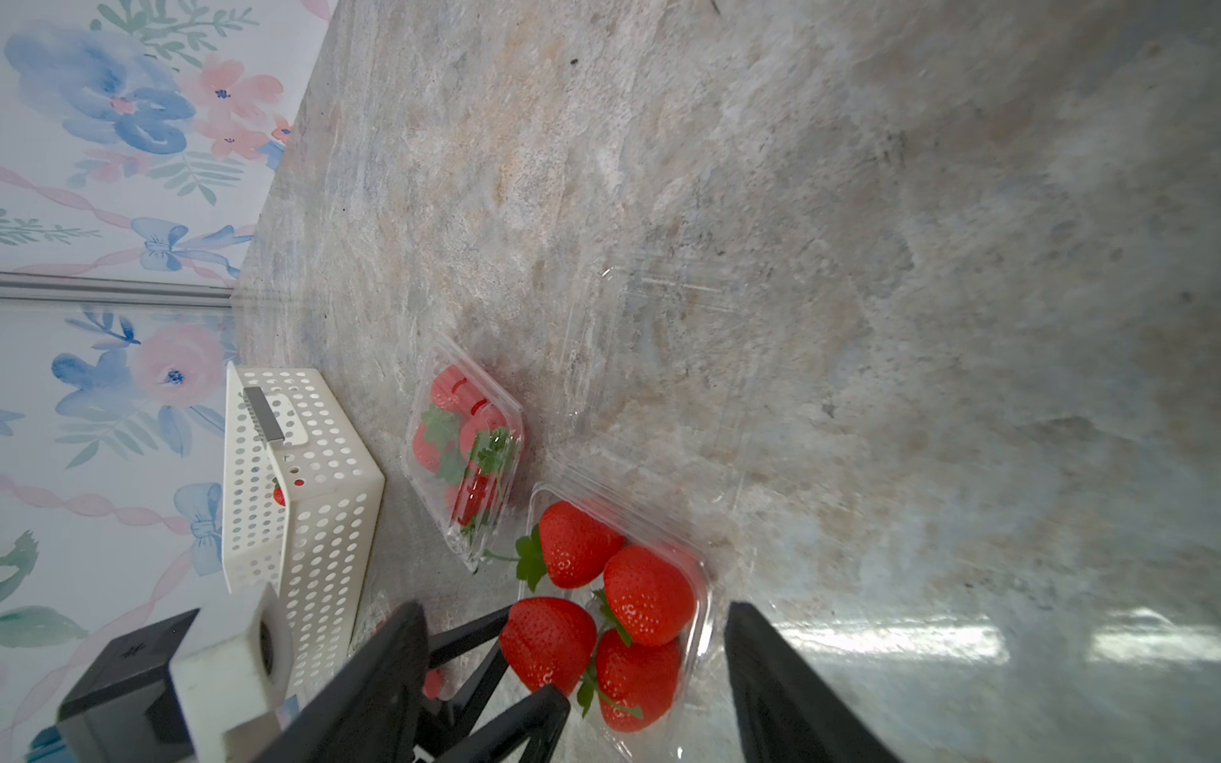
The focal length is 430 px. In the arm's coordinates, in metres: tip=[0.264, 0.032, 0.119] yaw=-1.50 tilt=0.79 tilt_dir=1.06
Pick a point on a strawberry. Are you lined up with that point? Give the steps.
Strawberry: at (549, 637)
Spot straight below the gripper: (758, 499)
Error right in the image ≈ -0.072 m
Error up in the image ≈ -0.061 m
Image right, in the arm's axes = (cos(yaw), sin(yaw)) = (cos(-1.50), sin(-1.50)) = (0.071, -0.997)
Image up, in the arm's axes = (-sin(yaw), cos(yaw)) = (0.997, 0.071)
Move = error right × image right + error up × image up = -0.072 × (0.071, -0.997) + (-0.061) × (0.997, 0.071) = (-0.066, 0.067) m
New position = tip + move = (0.264, 0.032) + (-0.066, 0.067) = (0.198, 0.099) m
Distance to move = √((-0.066)² + 0.067²) = 0.094 m
Lined up (within 0.02 m)? 0.094 ≥ 0.02, so no
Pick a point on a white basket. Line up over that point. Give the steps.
White basket: at (328, 512)
Spot straight below the gripper: (758, 499)
Error right in the image ≈ -0.344 m
Error up in the image ≈ -0.074 m
Image right, in the arm's axes = (cos(yaw), sin(yaw)) = (cos(-1.50), sin(-1.50)) = (0.071, -0.997)
Image up, in the arm's axes = (-sin(yaw), cos(yaw)) = (0.997, 0.071)
Move = error right × image right + error up × image up = -0.344 × (0.071, -0.997) + (-0.074) × (0.997, 0.071) = (-0.098, 0.338) m
New position = tip + move = (0.264, 0.032) + (-0.098, 0.338) = (0.166, 0.370) m
Distance to move = √((-0.098)² + 0.338²) = 0.352 m
Already lined up (within 0.02 m)? 0.352 ≥ 0.02, so no
